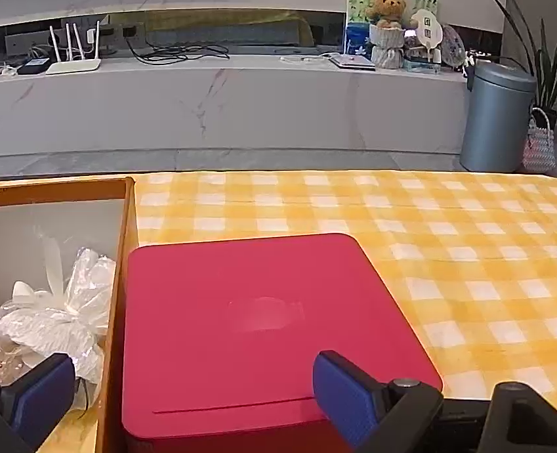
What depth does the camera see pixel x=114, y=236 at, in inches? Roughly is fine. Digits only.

13

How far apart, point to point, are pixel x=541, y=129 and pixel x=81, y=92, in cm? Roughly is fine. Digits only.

179

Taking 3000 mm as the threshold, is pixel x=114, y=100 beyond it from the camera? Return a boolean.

False

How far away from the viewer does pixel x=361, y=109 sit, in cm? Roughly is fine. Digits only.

174

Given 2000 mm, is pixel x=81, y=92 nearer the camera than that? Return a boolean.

True

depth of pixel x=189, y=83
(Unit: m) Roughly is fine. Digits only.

1.62

